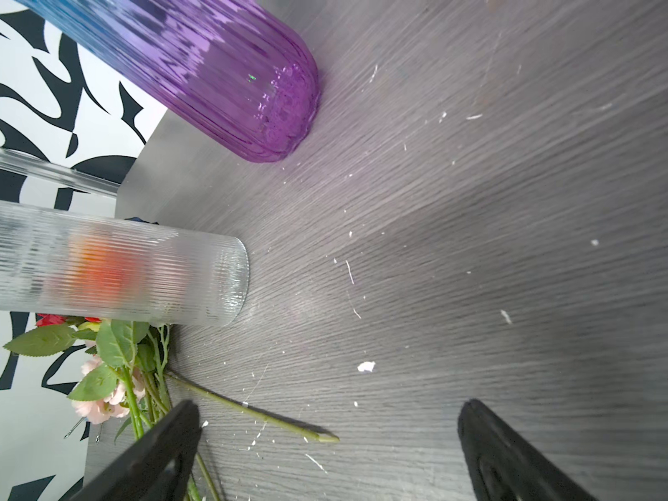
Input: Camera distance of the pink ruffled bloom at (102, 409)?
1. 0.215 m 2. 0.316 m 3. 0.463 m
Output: 2
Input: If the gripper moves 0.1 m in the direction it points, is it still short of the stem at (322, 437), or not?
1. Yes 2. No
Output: 2
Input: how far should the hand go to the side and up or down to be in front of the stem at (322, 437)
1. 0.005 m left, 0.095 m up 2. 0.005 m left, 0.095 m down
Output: 2
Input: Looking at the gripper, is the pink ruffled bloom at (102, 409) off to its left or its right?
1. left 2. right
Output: 1
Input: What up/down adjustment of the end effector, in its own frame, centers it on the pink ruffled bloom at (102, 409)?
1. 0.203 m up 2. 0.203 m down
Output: 2
